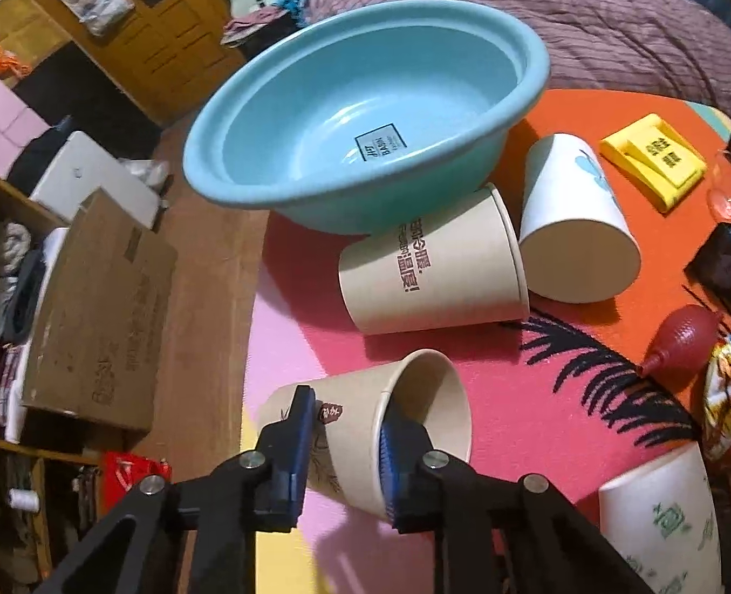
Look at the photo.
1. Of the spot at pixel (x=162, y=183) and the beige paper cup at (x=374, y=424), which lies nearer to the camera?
the beige paper cup at (x=374, y=424)
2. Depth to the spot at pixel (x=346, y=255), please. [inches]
7 inches
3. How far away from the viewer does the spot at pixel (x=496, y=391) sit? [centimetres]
17 centimetres
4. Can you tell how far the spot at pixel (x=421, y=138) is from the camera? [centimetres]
26 centimetres
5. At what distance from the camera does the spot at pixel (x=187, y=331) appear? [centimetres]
99 centimetres
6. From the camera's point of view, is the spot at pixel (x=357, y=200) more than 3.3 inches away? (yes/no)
yes
